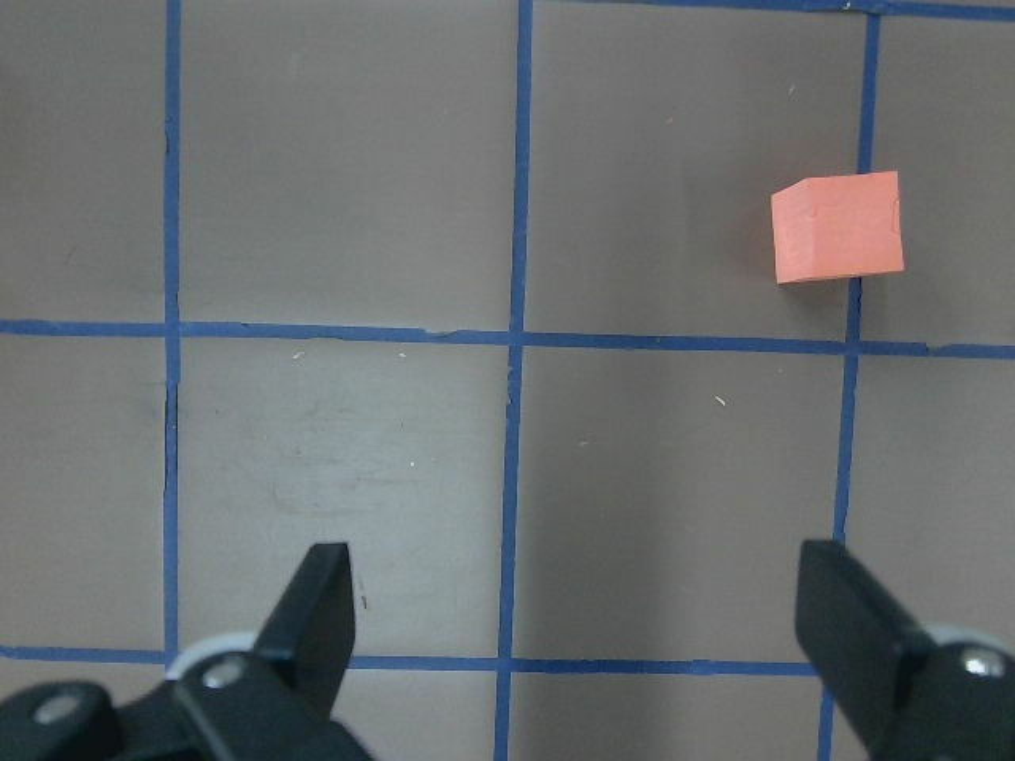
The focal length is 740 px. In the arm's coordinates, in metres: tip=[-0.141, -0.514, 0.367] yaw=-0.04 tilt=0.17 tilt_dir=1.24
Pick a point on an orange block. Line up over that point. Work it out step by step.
Orange block: at (833, 222)
Where the gripper would land: (524, 409)
Offset right in the image ≈ 0.192 m
Offset up in the image ≈ 0.119 m
Image right, in the arm's axes = (cos(yaw), sin(yaw)) = (cos(-0.04), sin(-0.04)) = (0.999, -0.040)
Image up, in the arm's axes = (-sin(yaw), cos(yaw)) = (0.040, 0.999)
Move = offset right × image right + offset up × image up = 0.192 × (0.999, -0.040) + 0.119 × (0.040, 0.999) = (0.197, 0.111) m
New position = tip + move = (-0.141, -0.514) + (0.197, 0.111) = (0.056, -0.403) m
Length of the move = √(0.197² + 0.111²) = 0.226 m
Already lined up (within 0.02 m)? 0.226 ≥ 0.02, so no
